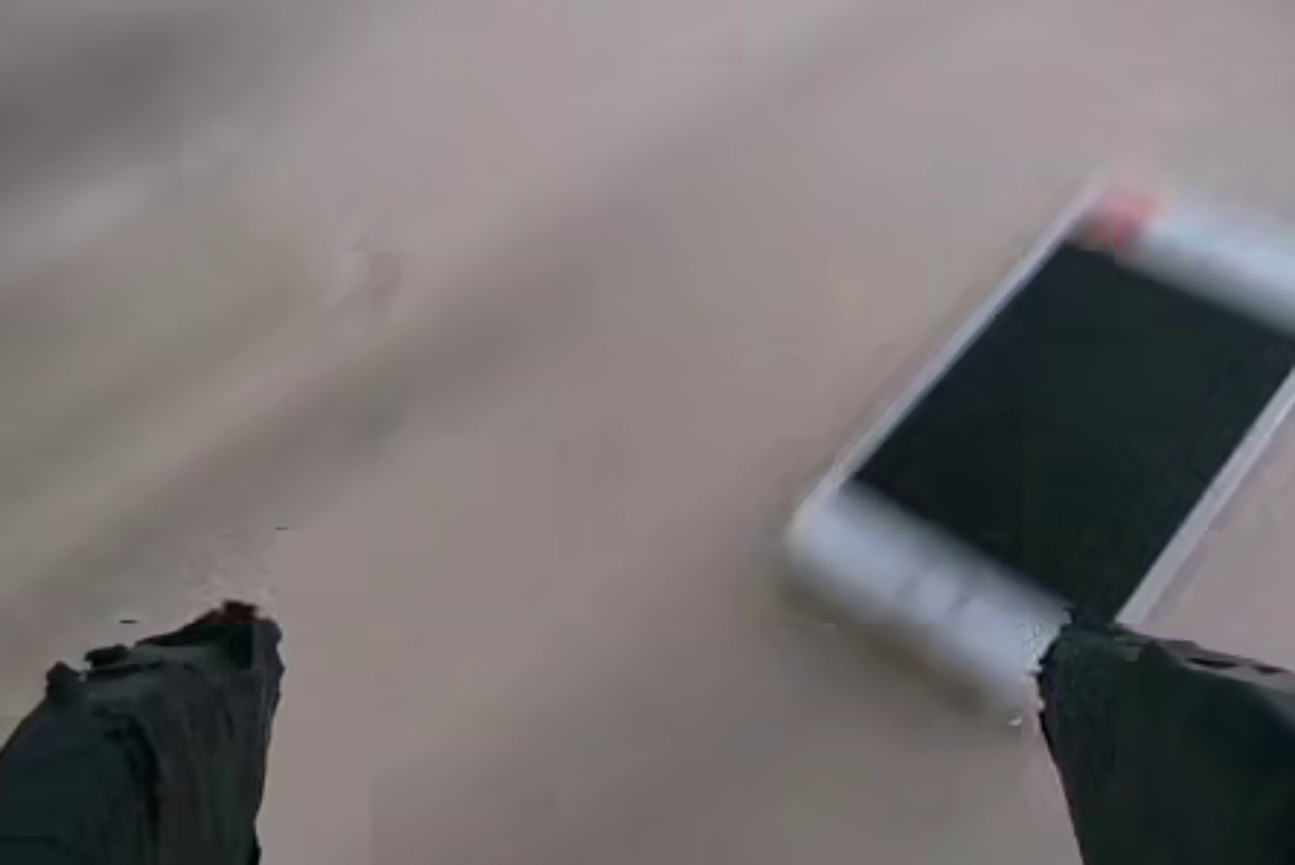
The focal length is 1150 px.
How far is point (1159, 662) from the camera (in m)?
0.08
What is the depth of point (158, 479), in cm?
21.8
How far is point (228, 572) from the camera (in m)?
0.20
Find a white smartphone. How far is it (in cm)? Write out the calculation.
Pixel: (993, 458)
Opposite edges: (964, 330), (1201, 532)
Span in pixels = √((1201 − 964)² + (532 − 330)²) = 311 px
Real span ≈ 5.6 cm
Distance from the camera = focal length × real span ÷ span in pixels = 1150 × 5.6 ÷ 311 = 20.7 cm
